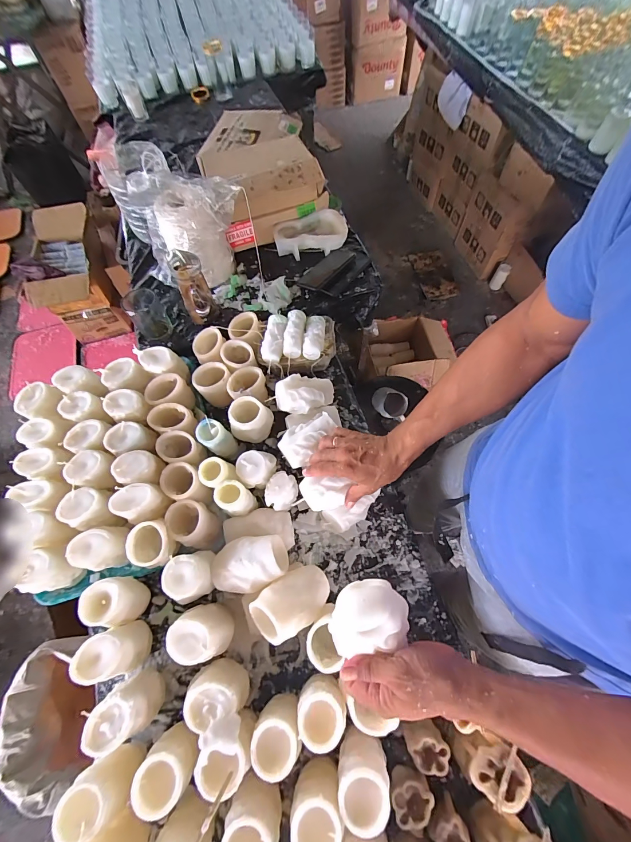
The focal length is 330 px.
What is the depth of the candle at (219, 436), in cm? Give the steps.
Edge pixels: (199, 423), (237, 456)
Physical size ≈ 9.8 cm
Size in pixels = √((237 − 199)² + (456 − 423)²) = 50 px
Distance = focal length × physical size / size in pixels = 330 × 9.8 / 50 = 64.7 cm
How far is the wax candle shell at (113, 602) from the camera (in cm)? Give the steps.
Edge pixels: (77, 611), (150, 593)
Physical size ≈ 11.8 cm
Size in pixels = √((150 − 77)² + (611 − 593)²) = 75 px
Distance = focal length × physical size / size in pixels = 330 × 11.8 / 75 = 51.9 cm
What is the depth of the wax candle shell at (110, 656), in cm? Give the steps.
Edge pixels: (68, 669), (152, 640)
Physical size ≈ 13.1 cm
Size in pixels = √((152 − 68)² + (669 − 640)²) = 89 px
Distance = focal length × physical size / size in pixels = 330 × 13.1 / 89 = 48.6 cm
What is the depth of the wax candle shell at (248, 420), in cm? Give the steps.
Edge pixels: (250, 396), (250, 443)
Physical size ≈ 9.2 cm
Size in pixels = 443 − 396 = 47 px
Distance = focal length × physical size / size in pixels = 330 × 9.2 / 47 = 64.6 cm
